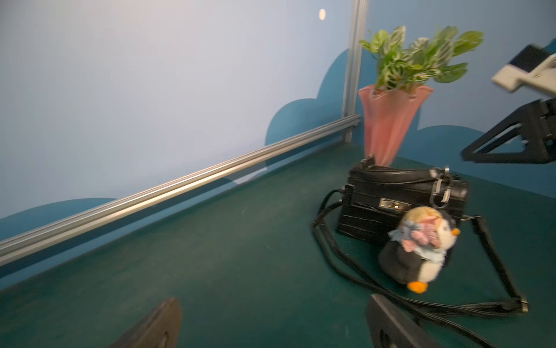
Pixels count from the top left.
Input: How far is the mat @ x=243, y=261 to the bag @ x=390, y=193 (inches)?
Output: Roughly 10.5in in a straight line.
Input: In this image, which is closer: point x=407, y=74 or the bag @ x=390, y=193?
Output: The bag @ x=390, y=193 is nearer the lens.
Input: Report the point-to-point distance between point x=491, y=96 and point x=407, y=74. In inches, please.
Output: approx 10.6in
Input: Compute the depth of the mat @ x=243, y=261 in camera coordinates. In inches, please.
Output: 13.6in or so.
